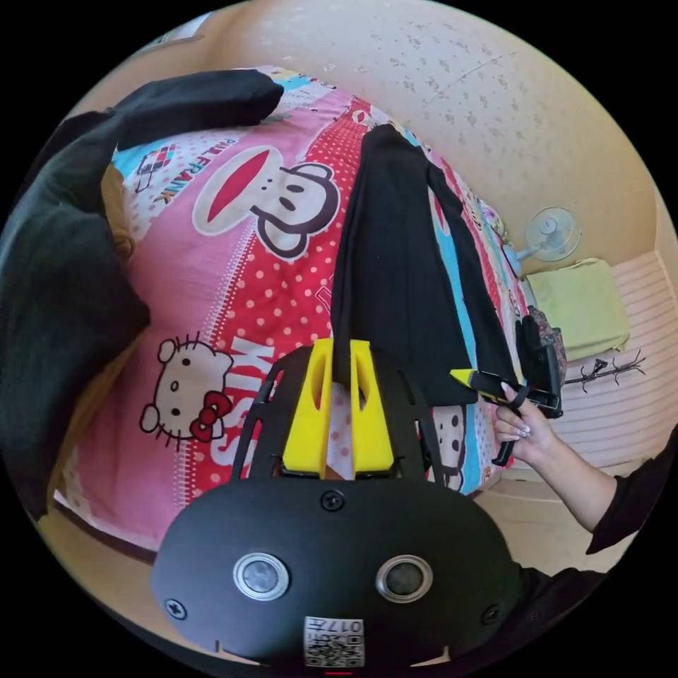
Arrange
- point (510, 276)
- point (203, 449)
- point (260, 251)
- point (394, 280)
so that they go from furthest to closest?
point (510, 276), point (394, 280), point (260, 251), point (203, 449)

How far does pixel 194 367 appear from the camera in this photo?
0.542 ft

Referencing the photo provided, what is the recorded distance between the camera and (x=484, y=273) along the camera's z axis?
2.474 feet

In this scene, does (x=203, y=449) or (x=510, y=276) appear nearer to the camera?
(x=203, y=449)

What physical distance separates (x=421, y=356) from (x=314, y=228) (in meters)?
0.264

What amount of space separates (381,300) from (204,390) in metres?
0.255

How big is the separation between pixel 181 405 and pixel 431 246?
20.46 inches

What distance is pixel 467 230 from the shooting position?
2.218 feet

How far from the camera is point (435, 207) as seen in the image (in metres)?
0.553

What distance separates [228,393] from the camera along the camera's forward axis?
176mm

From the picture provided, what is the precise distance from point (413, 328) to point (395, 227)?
0.213 m

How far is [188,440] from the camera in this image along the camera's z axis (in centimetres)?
14.4

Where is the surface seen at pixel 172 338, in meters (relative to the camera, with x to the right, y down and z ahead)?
(-0.172, -0.009, 0.159)

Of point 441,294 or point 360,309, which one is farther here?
point 441,294

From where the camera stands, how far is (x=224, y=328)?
0.624 ft

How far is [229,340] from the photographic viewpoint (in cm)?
19.0

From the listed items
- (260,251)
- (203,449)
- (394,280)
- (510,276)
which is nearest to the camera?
(203,449)

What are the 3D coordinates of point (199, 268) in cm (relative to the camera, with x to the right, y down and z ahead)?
(-16.6, -9.1, 18.6)

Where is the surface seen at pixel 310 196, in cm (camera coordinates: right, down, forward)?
(-5.4, -25.8, 28.1)

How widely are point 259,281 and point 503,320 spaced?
1.068 m

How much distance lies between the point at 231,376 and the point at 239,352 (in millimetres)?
27

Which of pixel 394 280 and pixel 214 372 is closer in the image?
pixel 214 372

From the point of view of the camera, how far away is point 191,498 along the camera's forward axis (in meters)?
0.123
